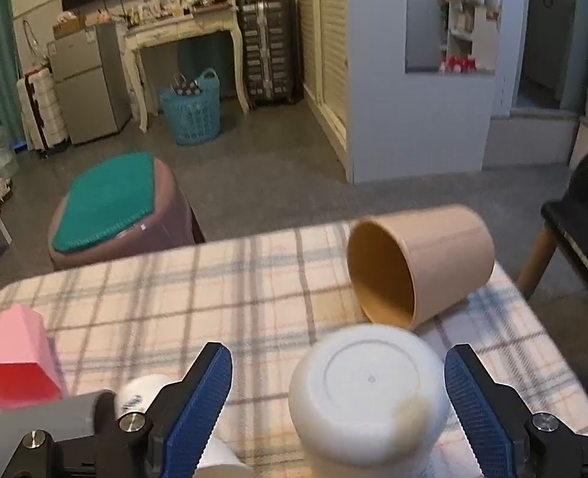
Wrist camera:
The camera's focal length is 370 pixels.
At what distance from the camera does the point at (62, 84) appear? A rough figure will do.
7 feet
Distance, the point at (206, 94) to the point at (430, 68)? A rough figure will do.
4 feet
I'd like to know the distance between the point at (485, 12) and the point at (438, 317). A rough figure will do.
4 feet
